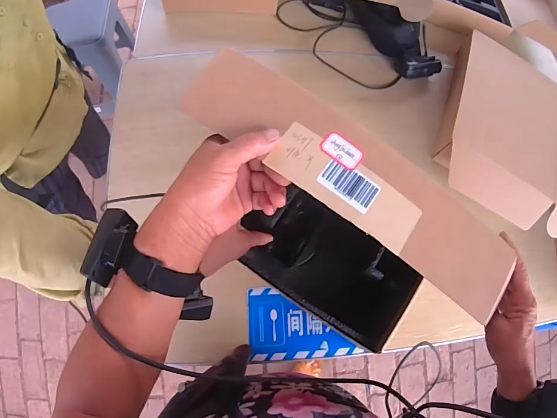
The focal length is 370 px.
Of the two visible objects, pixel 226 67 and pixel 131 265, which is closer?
pixel 131 265

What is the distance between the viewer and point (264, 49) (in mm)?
728

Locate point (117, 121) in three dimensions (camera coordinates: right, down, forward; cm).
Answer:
(-30.3, -17.3, 64.4)

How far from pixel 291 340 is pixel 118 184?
0.40 m

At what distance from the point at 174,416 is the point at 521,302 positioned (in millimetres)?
413

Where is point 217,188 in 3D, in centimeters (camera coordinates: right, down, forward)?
(-5.0, -1.7, 30.1)

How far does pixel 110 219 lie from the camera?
0.31 meters

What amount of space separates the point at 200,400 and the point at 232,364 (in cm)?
5.7

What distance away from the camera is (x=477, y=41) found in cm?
68.5

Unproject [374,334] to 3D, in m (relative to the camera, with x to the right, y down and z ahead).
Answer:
(0.143, 0.181, 0.506)

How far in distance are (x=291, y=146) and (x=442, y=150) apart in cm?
47.2

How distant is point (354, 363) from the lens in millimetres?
1279

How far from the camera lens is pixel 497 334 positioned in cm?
32.1

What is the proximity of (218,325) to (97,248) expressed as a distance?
40.5 cm

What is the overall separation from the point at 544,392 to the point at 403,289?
0.29 m

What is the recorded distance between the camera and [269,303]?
580 mm

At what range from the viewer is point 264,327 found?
1.866 feet

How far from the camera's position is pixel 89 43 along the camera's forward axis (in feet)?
3.47

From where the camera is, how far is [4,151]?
0.43 meters
